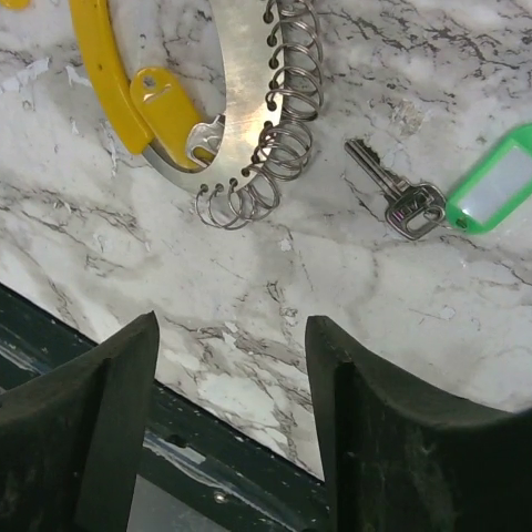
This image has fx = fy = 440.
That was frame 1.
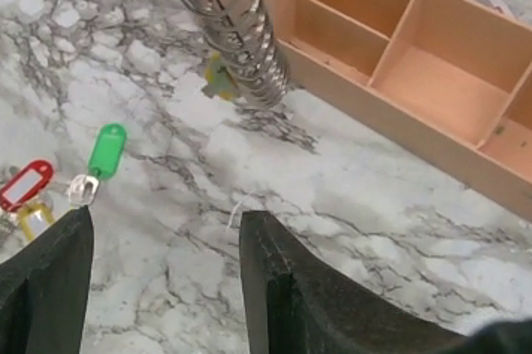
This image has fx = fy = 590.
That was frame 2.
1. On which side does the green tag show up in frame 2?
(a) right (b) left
b
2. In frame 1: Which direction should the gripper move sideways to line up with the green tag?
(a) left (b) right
b
